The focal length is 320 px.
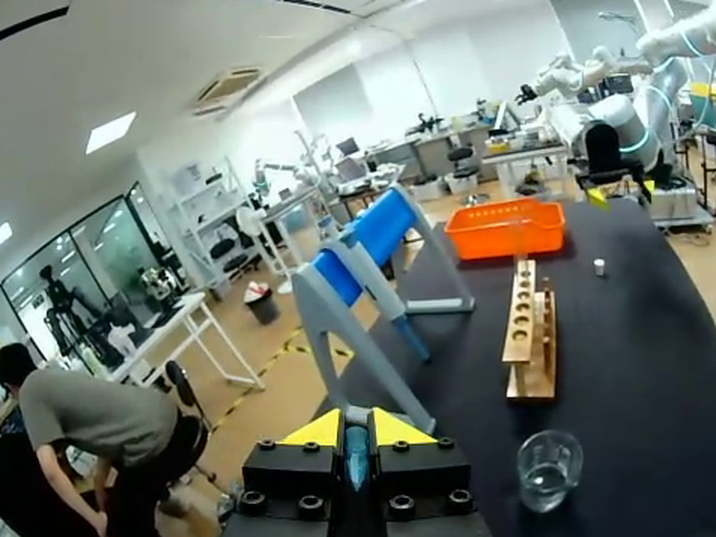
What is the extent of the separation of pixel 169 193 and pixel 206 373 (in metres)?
3.04

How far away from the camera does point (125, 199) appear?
4501 millimetres

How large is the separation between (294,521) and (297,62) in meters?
4.87

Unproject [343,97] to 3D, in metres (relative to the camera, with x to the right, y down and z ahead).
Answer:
(-0.265, -3.332, 5.555)

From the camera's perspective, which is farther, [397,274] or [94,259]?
[94,259]

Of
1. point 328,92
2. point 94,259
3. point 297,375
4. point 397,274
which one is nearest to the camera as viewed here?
point 397,274

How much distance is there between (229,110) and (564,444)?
5.68 m

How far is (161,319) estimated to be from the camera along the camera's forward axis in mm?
1596

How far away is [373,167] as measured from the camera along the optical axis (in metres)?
5.66

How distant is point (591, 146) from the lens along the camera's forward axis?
0.41 metres

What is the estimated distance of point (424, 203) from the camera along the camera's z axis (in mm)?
3993

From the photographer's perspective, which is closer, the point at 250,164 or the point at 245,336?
the point at 245,336

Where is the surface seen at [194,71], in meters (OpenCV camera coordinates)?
(-1.699, -2.128, 2.586)

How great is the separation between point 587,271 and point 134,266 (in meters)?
6.02

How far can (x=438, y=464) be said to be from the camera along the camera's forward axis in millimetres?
71

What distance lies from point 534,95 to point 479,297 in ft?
5.63

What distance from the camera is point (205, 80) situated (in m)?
2.98

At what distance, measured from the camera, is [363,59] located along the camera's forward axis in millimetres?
4947

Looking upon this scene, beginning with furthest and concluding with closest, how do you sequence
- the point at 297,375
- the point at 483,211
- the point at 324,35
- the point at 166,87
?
the point at 324,35
the point at 166,87
the point at 297,375
the point at 483,211

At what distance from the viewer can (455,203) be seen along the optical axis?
352.6 cm

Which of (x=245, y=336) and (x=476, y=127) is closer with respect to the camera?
(x=245, y=336)

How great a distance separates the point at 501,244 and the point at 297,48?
4154 millimetres

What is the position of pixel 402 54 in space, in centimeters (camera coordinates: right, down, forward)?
(76.6, -372.0, 460.3)
